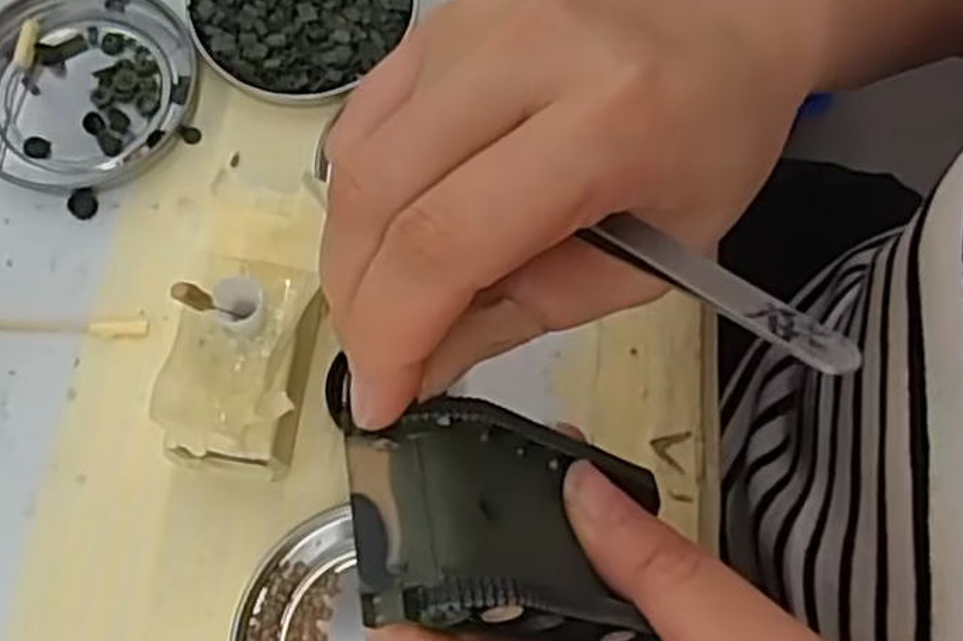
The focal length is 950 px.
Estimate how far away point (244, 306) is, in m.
0.259
